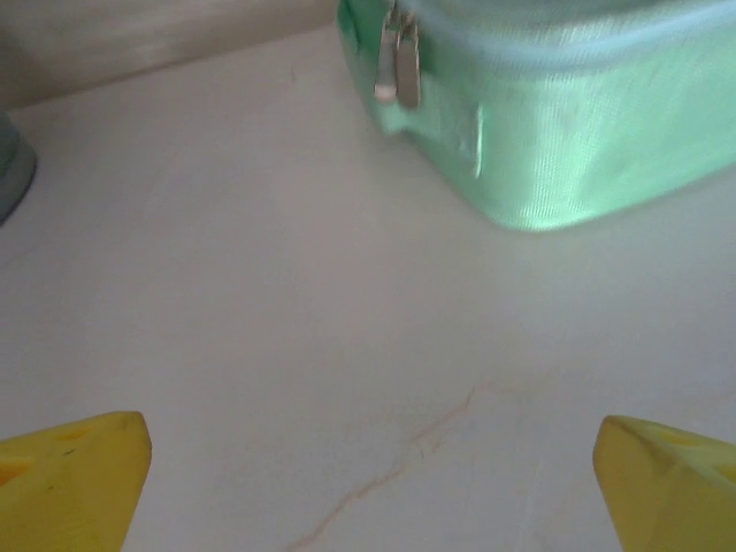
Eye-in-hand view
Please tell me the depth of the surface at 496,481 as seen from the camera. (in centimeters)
14 centimeters
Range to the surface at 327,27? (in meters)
0.40 meters
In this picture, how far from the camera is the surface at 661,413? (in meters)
0.15 meters
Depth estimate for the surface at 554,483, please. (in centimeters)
14 centimeters
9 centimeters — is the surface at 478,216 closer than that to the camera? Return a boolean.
false
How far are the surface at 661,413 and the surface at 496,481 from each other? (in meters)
0.06 meters
